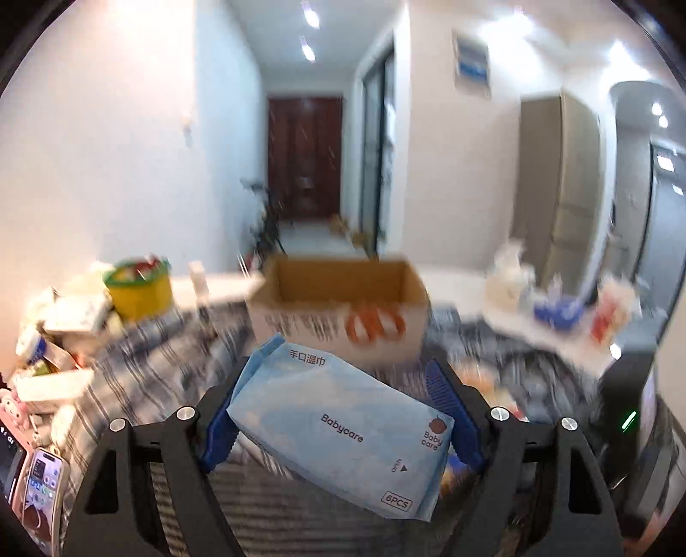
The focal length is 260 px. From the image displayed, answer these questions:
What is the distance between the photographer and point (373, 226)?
8.959ft

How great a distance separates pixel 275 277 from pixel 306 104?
4114mm

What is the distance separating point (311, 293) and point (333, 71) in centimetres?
388.8

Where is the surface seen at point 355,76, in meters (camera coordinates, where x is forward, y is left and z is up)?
(2.703, -0.175, 2.884)

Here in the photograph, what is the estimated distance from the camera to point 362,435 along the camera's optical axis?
7.8cm

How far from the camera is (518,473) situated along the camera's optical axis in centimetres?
4.5

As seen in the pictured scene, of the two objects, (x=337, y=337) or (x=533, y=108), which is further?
(x=533, y=108)

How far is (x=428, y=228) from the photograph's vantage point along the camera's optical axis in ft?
5.50

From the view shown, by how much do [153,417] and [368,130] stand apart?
10.231 ft

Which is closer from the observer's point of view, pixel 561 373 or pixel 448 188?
pixel 561 373

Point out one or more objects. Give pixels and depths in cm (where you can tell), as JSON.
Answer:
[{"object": "open cardboard box", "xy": [343, 300]}, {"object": "light blue Babycare wipes pack", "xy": [339, 424], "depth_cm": 8.0}, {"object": "yellow tub", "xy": [137, 287], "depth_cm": 35.3}]

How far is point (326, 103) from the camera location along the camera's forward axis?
334.9 cm

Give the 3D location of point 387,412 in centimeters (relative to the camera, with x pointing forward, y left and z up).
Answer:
(8.5, -1.6, -4.3)

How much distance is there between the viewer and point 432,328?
401mm

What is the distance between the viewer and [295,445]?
0.242 ft

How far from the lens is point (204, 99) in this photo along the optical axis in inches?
44.13

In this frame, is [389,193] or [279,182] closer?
[389,193]

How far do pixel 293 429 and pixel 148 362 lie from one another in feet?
0.99
